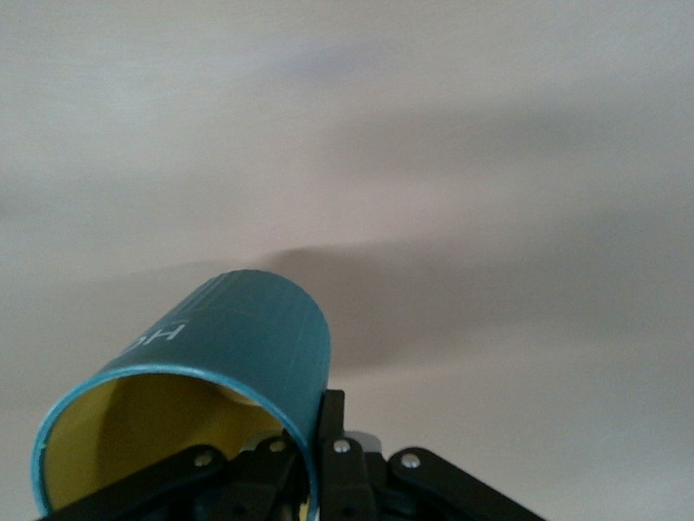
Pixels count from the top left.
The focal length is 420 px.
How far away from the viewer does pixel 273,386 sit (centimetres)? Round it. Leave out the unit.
12
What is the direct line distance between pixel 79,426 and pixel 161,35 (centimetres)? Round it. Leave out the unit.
18
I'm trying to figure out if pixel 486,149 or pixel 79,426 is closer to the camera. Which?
pixel 79,426
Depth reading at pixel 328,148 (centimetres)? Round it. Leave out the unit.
22
